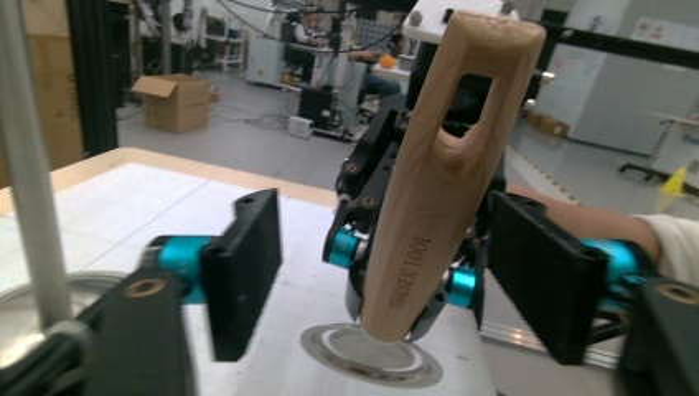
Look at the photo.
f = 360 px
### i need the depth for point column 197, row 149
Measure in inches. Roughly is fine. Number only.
92

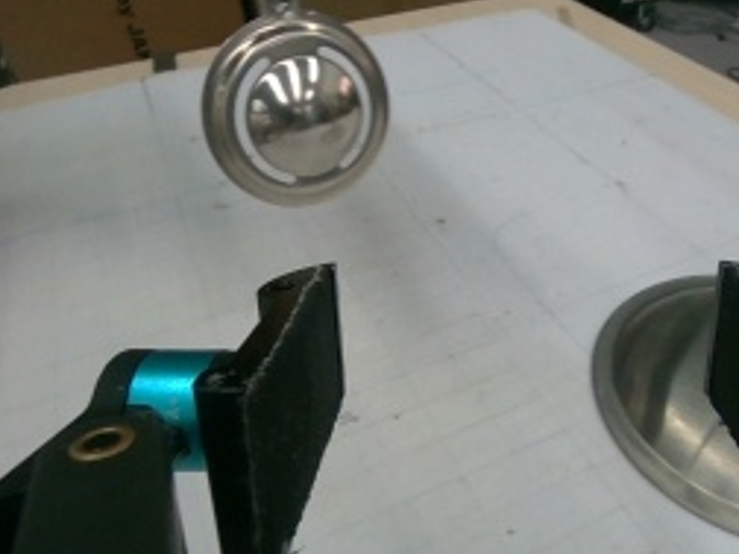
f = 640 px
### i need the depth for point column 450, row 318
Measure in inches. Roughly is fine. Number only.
12

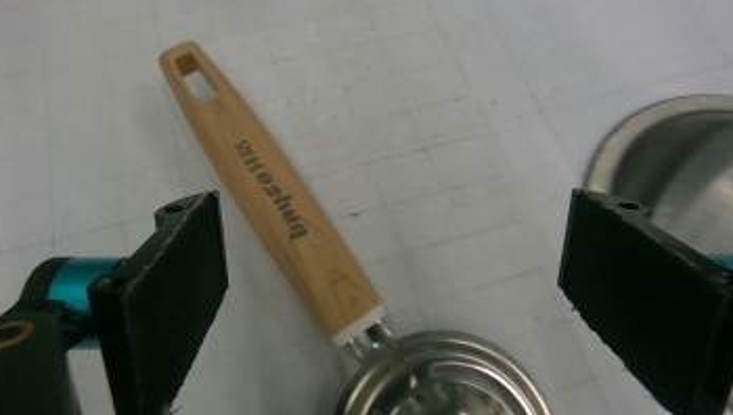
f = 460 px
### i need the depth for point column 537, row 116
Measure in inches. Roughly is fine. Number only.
8

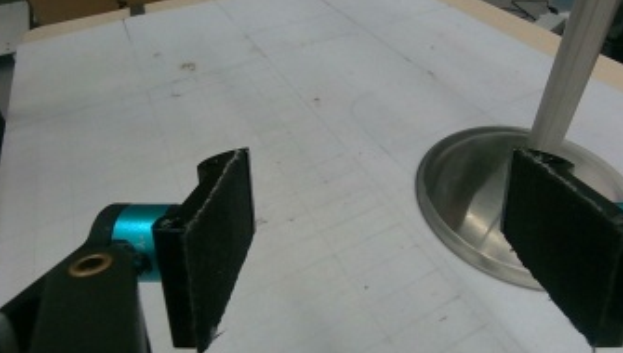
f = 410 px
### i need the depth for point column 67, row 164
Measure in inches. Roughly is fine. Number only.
13

